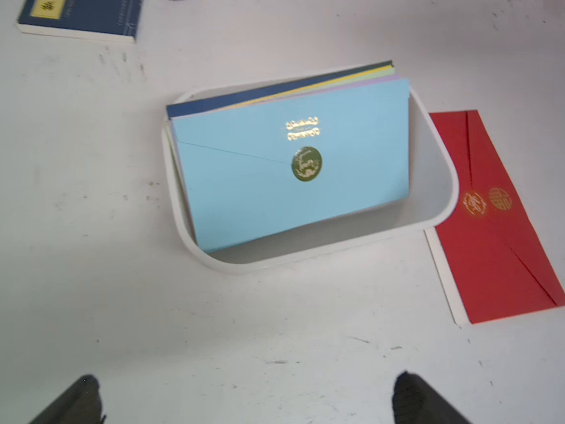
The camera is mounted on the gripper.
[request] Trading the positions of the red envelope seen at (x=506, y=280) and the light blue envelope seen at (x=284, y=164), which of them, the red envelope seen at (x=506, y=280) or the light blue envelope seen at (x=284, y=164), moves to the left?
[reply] the red envelope
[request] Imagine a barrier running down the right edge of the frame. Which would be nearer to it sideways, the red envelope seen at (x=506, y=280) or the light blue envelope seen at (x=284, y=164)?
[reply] the red envelope
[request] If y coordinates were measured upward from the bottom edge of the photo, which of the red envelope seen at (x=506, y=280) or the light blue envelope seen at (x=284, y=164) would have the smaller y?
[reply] the red envelope
